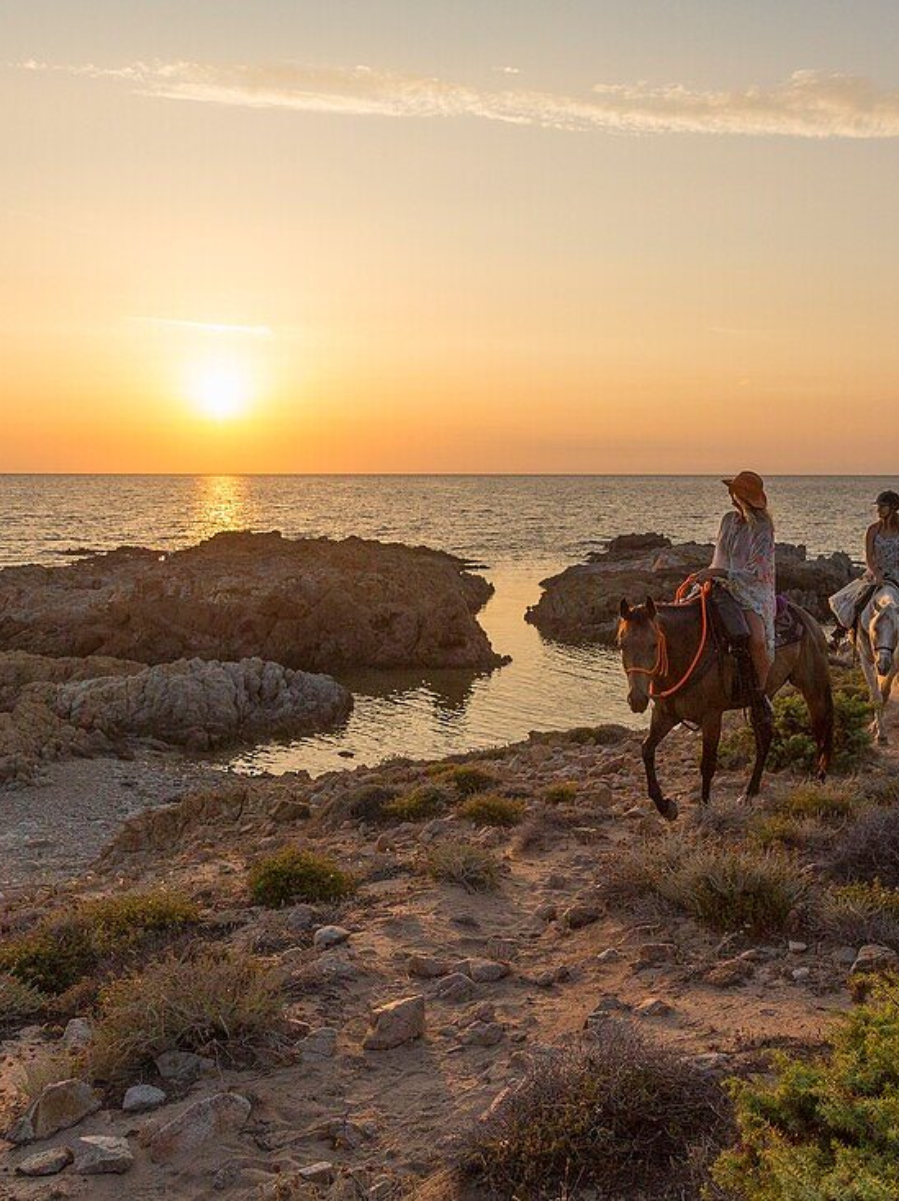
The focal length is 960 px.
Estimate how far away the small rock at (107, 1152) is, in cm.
474.2
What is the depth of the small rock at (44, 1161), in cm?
479.3
